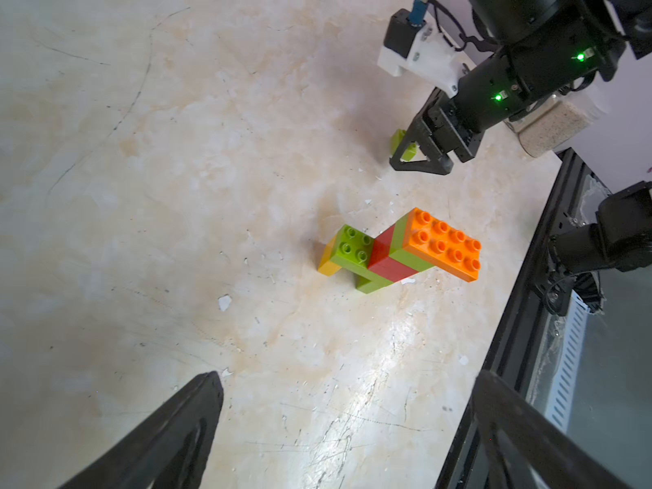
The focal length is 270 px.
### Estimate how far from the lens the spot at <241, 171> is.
30.2 cm.

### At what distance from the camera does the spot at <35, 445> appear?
19.3 cm.

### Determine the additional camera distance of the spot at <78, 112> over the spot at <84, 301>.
4.1 cm.

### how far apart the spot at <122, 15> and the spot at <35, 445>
38.5 cm.

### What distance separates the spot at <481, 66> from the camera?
24.6 cm.

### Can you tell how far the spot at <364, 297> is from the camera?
30.3 cm.

